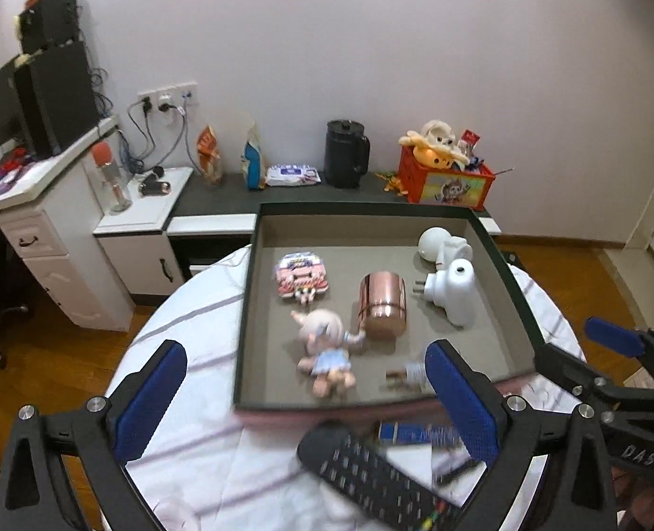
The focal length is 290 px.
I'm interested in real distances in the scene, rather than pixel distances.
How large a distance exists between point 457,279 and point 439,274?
0.024 meters

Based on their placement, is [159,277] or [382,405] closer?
[382,405]

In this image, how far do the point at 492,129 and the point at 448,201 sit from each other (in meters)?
0.444

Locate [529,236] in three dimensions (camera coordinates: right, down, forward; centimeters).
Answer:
(127.1, -16.9, 148.1)

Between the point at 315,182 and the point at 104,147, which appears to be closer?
the point at 104,147

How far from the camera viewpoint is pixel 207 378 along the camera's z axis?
0.768ft

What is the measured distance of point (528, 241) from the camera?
1.513 metres

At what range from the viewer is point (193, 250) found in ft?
2.976

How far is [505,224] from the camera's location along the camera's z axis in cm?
140.7

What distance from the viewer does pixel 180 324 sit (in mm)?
268

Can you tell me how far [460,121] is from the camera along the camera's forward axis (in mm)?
985

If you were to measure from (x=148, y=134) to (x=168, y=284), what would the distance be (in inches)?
23.75

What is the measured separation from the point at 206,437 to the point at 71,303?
1068 mm

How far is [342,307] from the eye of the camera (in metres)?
0.300

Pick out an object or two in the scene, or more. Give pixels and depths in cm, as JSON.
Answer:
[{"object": "remote control", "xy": [372, 481], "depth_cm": 16.2}, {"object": "doll", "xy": [327, 356], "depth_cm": 23.3}, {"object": "white bedspread", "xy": [198, 326], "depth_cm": 27.0}, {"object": "tray", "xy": [249, 308], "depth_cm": 24.8}, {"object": "copper-coloured cup", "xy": [382, 303], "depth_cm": 25.6}]

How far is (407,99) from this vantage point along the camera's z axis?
36.29 inches

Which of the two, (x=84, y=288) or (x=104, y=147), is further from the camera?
(x=84, y=288)

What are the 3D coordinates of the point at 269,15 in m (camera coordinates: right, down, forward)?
(-0.165, -0.809, 0.663)
